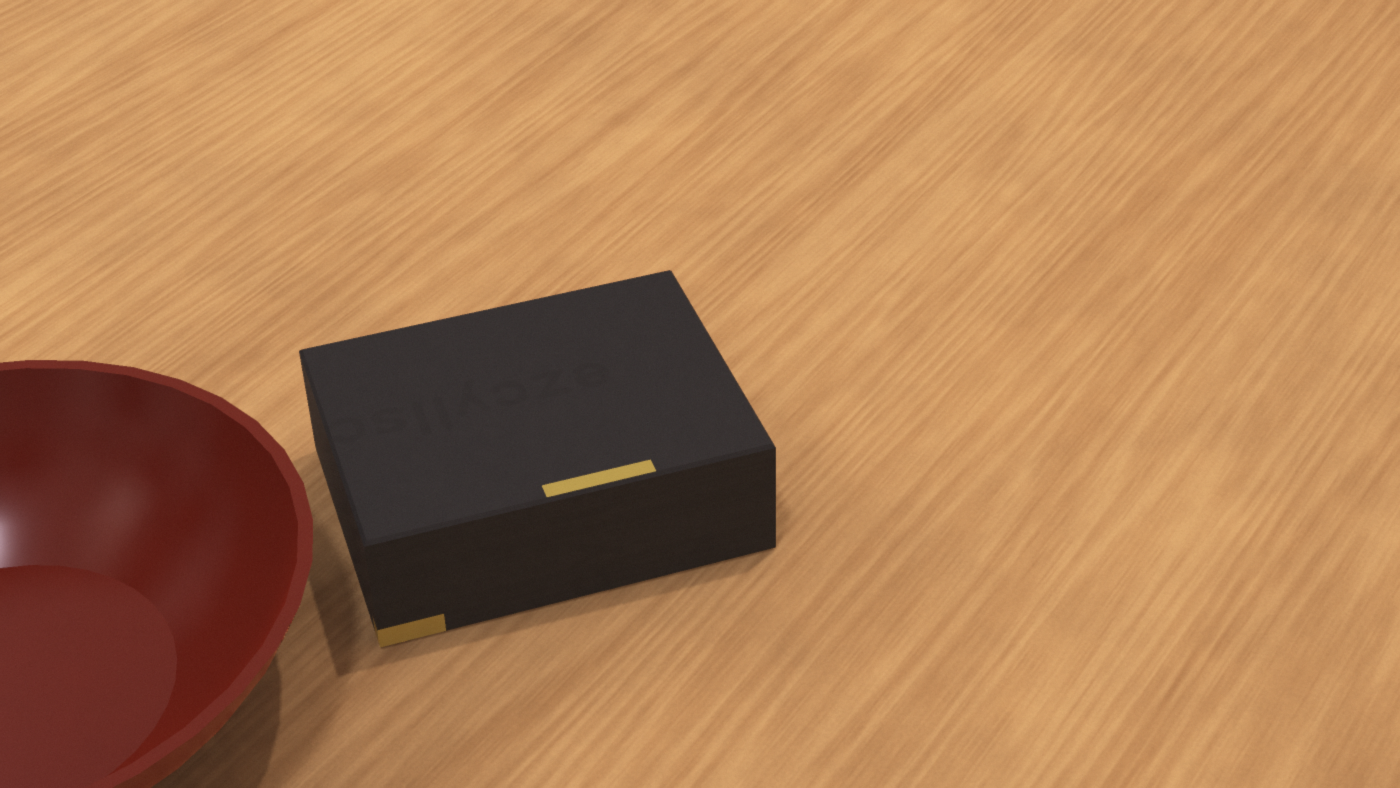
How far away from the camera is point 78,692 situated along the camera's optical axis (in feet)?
1.427

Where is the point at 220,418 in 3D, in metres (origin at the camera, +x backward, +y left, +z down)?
(-0.456, 0.102, 0.005)

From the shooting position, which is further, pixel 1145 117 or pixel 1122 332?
pixel 1145 117

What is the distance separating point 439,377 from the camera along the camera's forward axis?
47.2 centimetres

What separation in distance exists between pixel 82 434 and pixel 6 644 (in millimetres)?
50

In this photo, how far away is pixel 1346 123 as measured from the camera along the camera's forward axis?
0.605m

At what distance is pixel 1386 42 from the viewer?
2.101 ft

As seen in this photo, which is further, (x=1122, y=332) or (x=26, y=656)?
(x=1122, y=332)

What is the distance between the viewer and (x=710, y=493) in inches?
17.85

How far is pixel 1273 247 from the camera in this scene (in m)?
0.557

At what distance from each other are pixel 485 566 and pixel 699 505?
47 mm

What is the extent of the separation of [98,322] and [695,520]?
0.180m

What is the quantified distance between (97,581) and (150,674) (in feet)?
0.108

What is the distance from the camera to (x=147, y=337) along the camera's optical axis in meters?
0.536

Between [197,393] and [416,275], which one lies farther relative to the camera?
[416,275]

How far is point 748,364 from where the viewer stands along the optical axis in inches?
20.58

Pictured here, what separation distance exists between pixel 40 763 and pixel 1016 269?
0.270 meters

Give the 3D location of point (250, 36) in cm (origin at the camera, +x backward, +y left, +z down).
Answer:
(-65.7, 13.8, -11.0)

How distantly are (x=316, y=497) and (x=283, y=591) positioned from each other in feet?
0.220

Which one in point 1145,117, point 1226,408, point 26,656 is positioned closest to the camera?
point 26,656

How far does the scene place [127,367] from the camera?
18.42 inches

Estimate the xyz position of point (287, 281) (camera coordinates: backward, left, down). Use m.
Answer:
(-0.554, 0.107, -0.029)

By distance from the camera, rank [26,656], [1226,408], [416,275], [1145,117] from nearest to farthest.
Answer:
[26,656]
[1226,408]
[416,275]
[1145,117]
